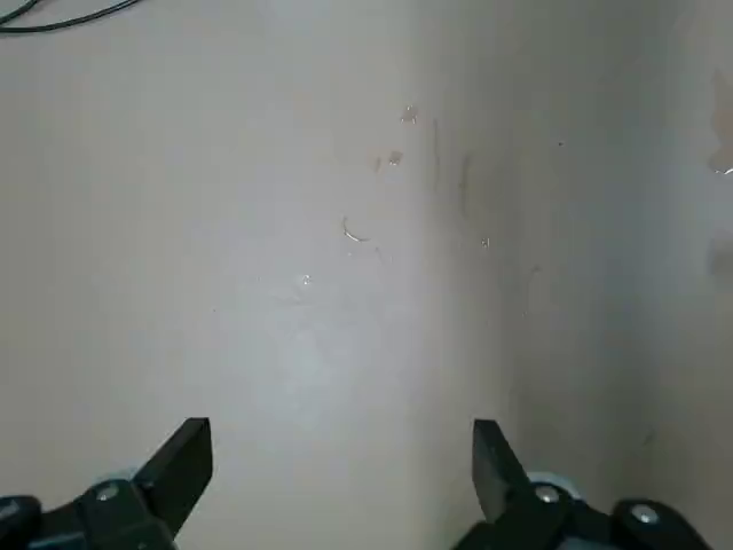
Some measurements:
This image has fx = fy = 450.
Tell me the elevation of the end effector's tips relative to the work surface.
The drop is 405 mm.
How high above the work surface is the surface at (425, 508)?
Its height is 0 mm.
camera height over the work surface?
It's 549 mm up.
